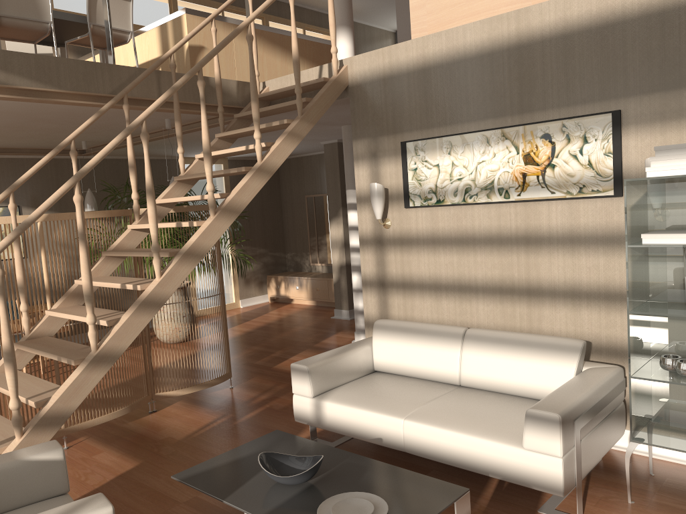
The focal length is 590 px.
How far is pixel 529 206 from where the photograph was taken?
379cm

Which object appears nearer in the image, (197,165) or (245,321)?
(197,165)

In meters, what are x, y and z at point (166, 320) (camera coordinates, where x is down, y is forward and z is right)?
(0.76, 7.10, -2.11)

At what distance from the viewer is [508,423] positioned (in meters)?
3.04

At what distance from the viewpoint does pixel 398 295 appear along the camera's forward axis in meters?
4.57

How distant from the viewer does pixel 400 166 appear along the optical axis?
4.42 metres

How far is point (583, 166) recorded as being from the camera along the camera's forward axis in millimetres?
3522

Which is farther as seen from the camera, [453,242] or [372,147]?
[372,147]

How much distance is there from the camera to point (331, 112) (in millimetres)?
5380

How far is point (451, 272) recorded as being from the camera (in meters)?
4.23

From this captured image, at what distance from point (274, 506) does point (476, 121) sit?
2.70m

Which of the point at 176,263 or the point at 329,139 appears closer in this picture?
the point at 176,263

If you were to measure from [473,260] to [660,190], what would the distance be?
135cm

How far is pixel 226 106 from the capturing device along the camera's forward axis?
16.7 ft

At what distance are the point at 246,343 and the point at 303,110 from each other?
350cm

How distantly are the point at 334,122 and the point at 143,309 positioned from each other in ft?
11.1

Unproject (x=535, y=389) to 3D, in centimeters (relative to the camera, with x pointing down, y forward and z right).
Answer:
(75, 336, 109)

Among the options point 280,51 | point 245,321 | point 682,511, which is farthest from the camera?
point 245,321

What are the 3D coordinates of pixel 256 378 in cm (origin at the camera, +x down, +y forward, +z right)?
(114, 555, -81)

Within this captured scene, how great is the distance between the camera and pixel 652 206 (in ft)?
10.0

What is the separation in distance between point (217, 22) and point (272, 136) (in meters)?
1.38

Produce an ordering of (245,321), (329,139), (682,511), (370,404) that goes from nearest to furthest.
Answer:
(682,511) → (370,404) → (329,139) → (245,321)

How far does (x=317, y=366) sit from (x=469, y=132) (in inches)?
72.6
